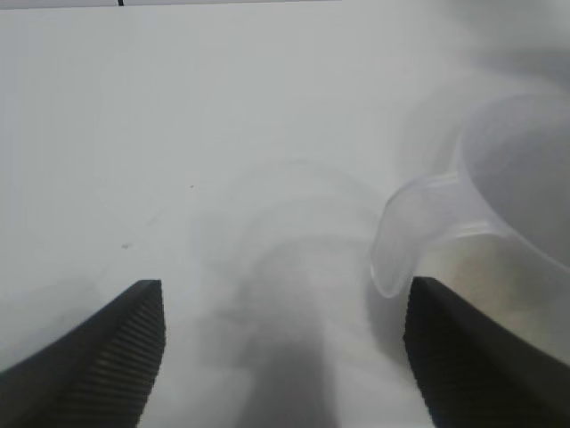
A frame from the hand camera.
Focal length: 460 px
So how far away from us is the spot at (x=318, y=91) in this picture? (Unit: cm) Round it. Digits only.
28

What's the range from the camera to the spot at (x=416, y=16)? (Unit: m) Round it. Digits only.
0.35

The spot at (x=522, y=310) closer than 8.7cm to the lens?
no

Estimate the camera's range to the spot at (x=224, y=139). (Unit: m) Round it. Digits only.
0.24

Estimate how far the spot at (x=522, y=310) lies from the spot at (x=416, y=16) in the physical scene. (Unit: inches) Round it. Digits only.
10

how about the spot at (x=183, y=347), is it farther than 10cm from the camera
yes

